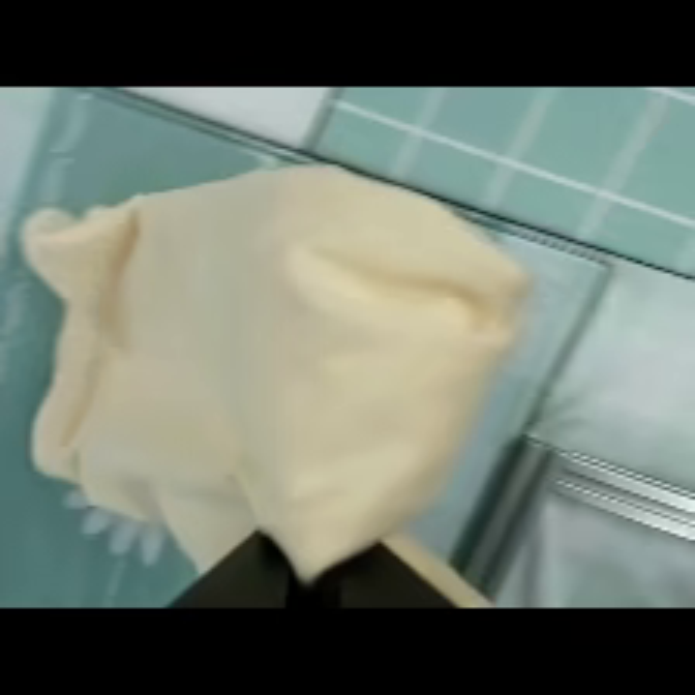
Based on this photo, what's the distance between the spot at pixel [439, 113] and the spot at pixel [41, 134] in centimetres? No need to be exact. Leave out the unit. 24
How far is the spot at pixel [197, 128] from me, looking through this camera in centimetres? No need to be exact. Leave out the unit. 41
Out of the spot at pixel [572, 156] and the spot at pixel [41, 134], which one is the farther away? spot at pixel [41, 134]
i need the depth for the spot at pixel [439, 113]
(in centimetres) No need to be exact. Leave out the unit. 38
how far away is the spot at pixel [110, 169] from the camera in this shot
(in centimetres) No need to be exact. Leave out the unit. 42
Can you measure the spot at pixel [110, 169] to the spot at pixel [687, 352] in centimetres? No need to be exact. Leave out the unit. 34
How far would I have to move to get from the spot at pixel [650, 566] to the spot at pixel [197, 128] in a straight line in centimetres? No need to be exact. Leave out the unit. 35
